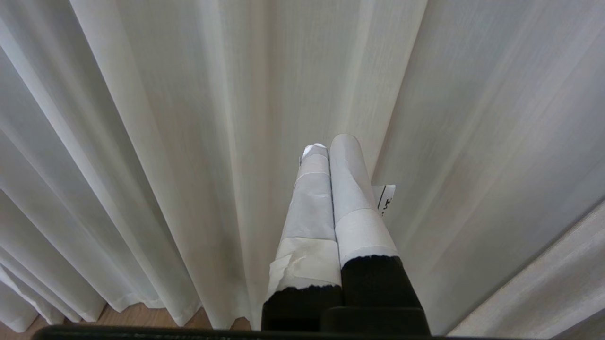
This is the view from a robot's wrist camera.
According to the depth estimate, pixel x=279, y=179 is 52.2 cm from the camera.
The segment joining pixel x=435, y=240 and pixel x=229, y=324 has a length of 66.1 cm.
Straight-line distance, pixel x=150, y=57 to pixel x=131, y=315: 91.8 cm.
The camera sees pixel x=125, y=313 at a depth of 96.5 cm.
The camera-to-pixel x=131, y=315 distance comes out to 96.5 cm.
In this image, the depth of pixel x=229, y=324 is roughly 90.7 cm.
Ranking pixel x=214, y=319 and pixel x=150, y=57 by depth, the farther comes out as pixel x=214, y=319.
